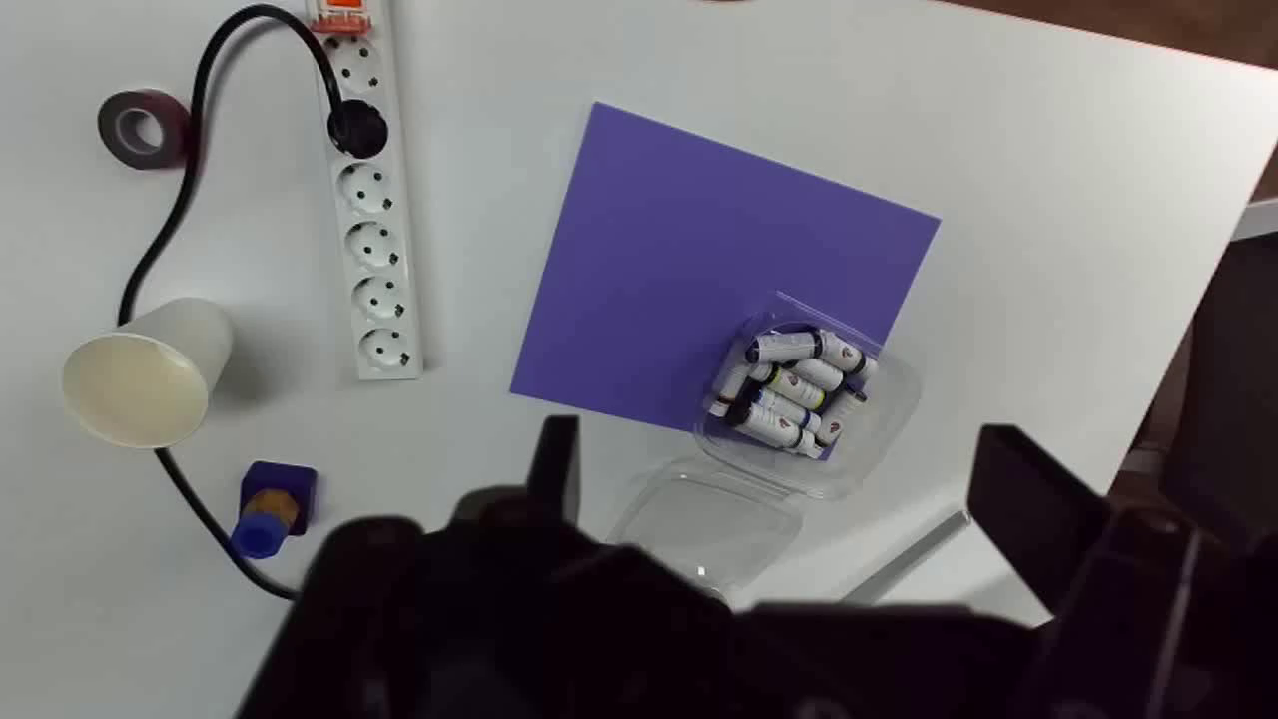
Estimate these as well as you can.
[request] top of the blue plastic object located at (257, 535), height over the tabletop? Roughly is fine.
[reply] about 3 in
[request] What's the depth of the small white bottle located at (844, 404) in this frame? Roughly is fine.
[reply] about 27 in
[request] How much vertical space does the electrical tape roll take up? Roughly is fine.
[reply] about 1 in
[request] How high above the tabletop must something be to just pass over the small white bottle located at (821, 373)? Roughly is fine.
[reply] about 1 in
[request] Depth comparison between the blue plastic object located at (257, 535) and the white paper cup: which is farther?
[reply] the blue plastic object
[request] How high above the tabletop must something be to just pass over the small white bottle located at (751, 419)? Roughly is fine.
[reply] about 2 in
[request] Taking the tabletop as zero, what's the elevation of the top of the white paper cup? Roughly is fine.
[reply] about 5 in
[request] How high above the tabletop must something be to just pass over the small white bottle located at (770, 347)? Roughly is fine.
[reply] about 2 in
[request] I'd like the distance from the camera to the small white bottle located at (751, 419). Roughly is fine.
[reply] about 26 in
